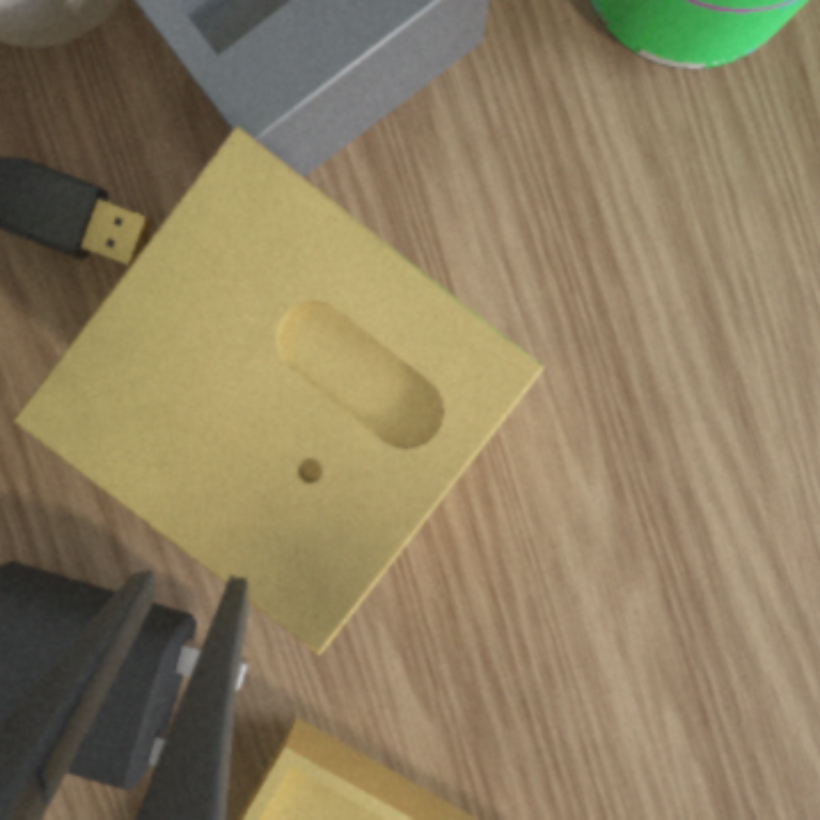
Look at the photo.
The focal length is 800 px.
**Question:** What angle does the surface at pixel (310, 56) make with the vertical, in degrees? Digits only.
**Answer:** 90

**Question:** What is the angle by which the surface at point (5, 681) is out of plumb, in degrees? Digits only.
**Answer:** 90

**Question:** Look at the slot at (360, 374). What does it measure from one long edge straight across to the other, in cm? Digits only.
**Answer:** 1.3

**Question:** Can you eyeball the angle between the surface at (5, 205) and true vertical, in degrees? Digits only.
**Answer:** 87

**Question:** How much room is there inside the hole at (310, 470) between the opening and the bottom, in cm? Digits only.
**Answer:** 0.5

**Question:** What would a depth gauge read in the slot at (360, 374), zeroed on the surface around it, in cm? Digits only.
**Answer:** 0.4

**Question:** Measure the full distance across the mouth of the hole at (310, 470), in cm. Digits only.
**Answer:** 0.4

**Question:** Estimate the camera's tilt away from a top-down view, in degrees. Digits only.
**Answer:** 3

